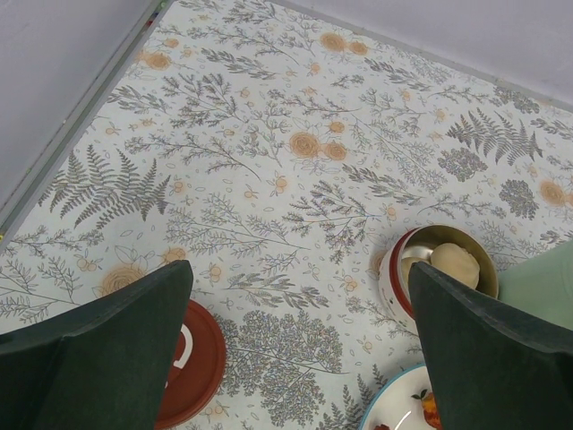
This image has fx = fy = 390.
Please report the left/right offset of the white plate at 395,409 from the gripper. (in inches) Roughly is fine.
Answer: 3 to the right
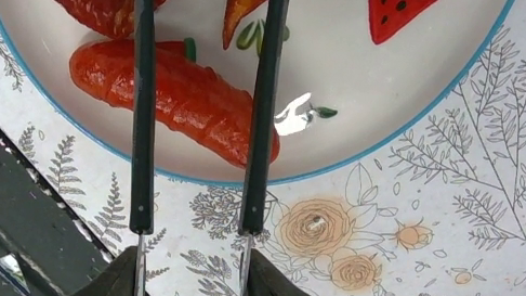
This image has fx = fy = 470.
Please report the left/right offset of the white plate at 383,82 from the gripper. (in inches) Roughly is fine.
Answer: 3 to the right
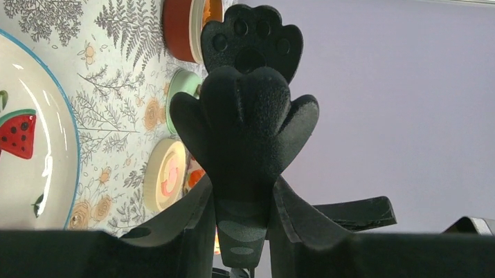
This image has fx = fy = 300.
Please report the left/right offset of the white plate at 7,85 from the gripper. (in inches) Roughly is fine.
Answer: 6 to the left
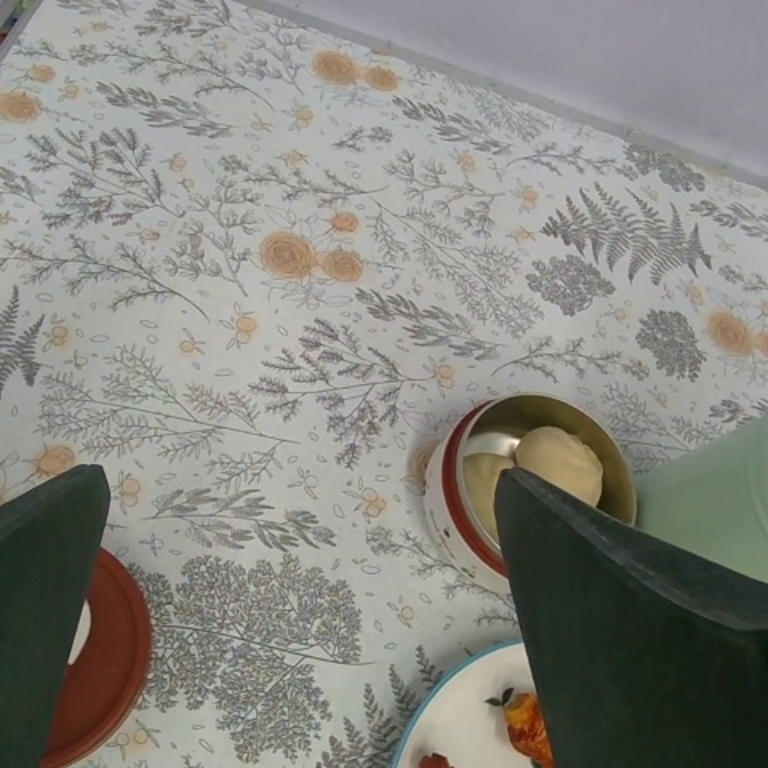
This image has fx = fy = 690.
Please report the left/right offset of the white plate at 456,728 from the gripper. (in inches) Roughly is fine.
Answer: 3 to the right
